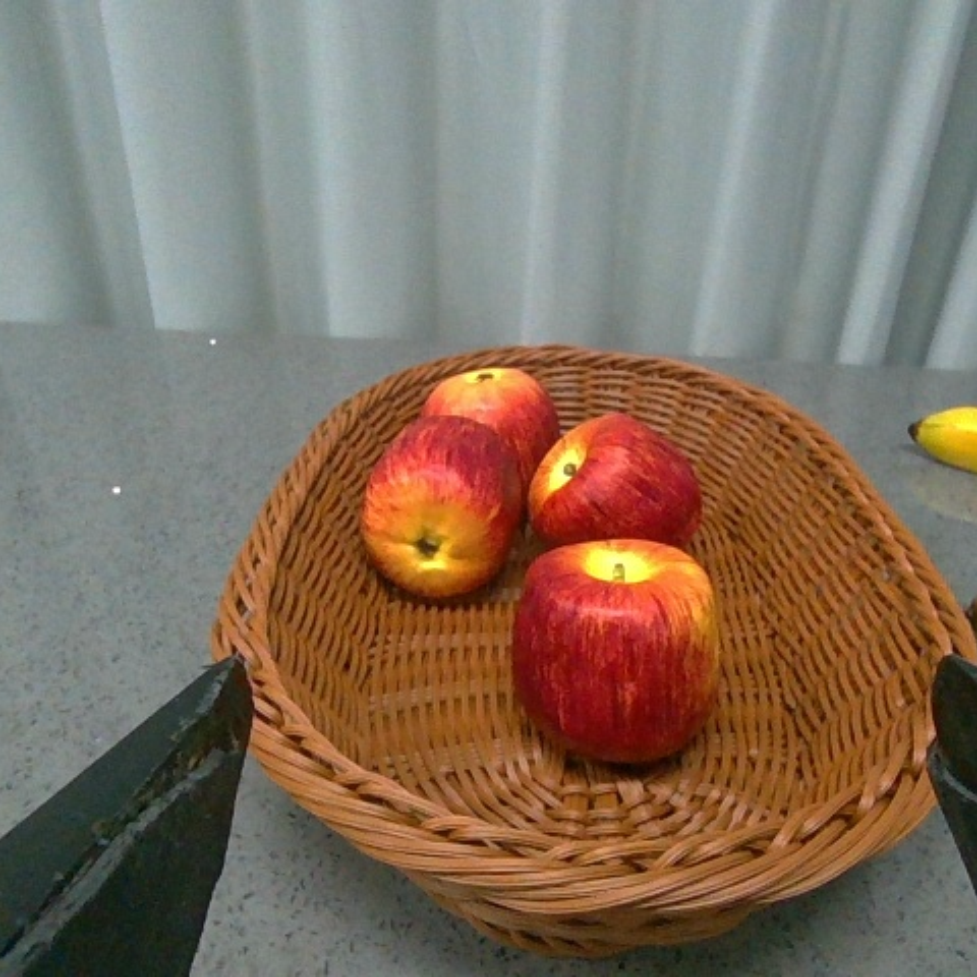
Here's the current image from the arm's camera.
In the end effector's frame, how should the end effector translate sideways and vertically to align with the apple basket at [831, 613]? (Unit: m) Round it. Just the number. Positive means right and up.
[0.11, -0.12]

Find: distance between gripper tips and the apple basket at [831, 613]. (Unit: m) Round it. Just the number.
0.23

